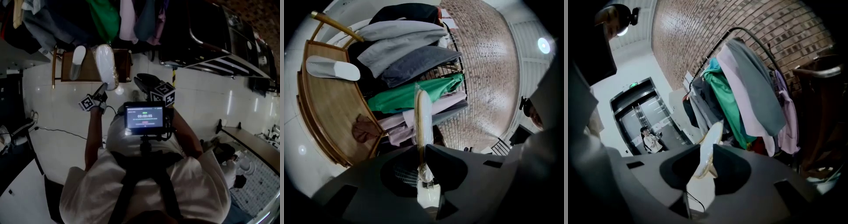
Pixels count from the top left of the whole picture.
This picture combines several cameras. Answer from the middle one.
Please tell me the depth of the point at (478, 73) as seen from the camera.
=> Around 0.807 meters.
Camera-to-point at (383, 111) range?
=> Roughly 0.445 meters from the viewpoint.
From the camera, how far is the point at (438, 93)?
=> 0.410 meters, roughly.
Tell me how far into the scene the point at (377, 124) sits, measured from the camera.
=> About 0.392 meters from the camera.
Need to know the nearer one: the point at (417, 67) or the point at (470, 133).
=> The point at (417, 67), by the look of it.
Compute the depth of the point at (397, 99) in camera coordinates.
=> The depth is 0.405 meters.
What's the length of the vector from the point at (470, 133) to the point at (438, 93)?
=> Somewhere around 1.561 meters.
